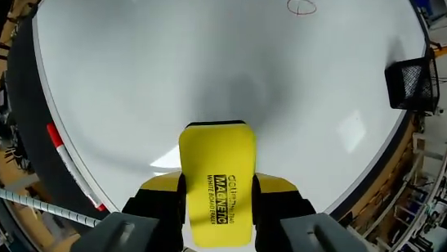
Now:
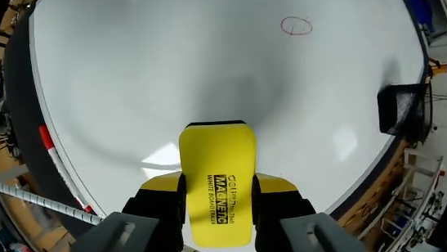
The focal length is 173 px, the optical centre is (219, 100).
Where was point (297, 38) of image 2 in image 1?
[303, 16]
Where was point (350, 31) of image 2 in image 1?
[352, 10]
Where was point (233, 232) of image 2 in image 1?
moved
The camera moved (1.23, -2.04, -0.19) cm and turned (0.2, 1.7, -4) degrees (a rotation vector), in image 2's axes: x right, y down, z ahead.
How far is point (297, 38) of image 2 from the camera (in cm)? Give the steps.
In image 1: (303, 16)
Lens distortion: too large to triangulate
Depth ≈ 18.0 cm
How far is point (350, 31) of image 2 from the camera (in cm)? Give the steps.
In image 1: (352, 10)
Lens distortion: too large to triangulate
Depth ≈ 18.9 cm
